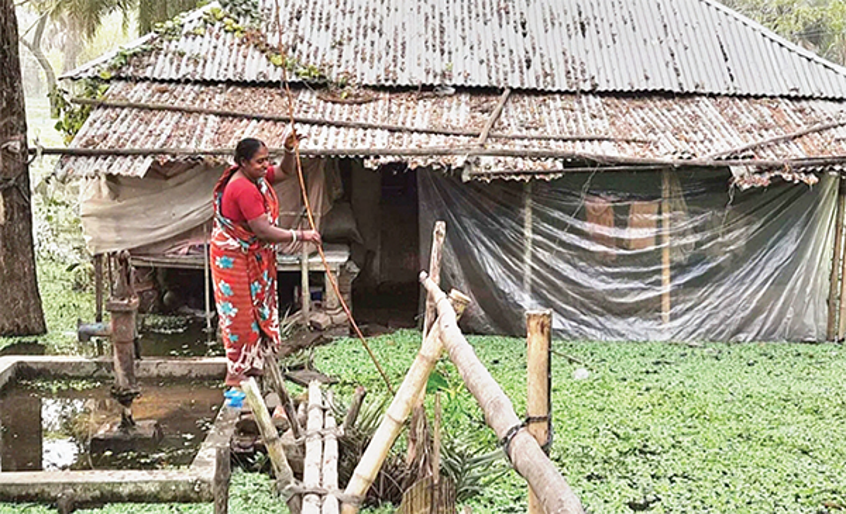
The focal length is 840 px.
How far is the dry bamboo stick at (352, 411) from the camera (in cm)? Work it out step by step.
Endpoints: (363, 386), (345, 431)
Physical span ≈ 25.9 cm
Span in the image = √((363 - 345)² + (431 - 386)²) = 48 px
Distance = focal length · physical span / span in the image = 840 · 25.9 / 48 = 453.2 cm
